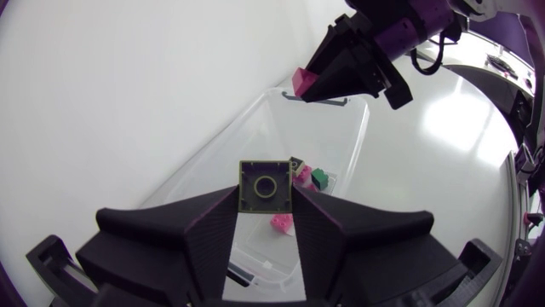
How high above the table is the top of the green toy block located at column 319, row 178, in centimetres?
3.5 cm
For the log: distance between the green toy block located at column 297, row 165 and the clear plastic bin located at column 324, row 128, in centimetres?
9.0 cm
